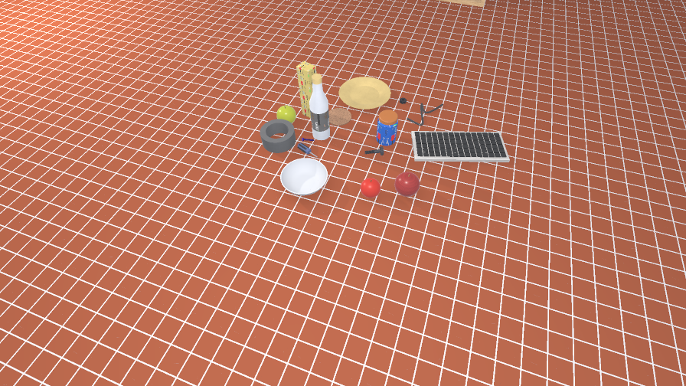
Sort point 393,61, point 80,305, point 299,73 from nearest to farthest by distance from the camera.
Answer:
point 80,305 → point 299,73 → point 393,61

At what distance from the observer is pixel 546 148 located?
119.1cm

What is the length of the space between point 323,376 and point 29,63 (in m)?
1.777

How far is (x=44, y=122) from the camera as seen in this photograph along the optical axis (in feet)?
4.277

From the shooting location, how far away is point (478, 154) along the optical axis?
3.790 feet

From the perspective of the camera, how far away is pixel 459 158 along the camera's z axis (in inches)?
45.28

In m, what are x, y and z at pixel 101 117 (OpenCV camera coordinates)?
(-0.884, -0.276, 1.315)

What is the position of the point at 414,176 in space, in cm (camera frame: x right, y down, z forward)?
(20.7, -4.8, 104.0)

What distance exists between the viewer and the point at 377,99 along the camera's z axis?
1.351m

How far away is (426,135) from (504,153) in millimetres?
253

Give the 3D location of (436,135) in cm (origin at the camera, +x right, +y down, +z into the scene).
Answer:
(31.6, -19.2, 121.2)

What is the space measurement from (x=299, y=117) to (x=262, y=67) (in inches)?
14.11

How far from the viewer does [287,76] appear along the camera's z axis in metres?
1.454

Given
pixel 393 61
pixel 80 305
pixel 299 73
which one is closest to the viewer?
pixel 80 305

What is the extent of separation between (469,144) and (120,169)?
1139 millimetres

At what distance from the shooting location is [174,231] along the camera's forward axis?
3.326 ft

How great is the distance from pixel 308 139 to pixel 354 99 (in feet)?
0.888

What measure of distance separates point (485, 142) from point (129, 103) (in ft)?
4.289

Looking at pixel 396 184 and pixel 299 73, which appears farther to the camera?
pixel 299 73

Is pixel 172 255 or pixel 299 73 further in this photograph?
pixel 299 73

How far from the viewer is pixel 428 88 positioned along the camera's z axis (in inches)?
54.83

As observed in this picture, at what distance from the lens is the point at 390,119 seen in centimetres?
112.6
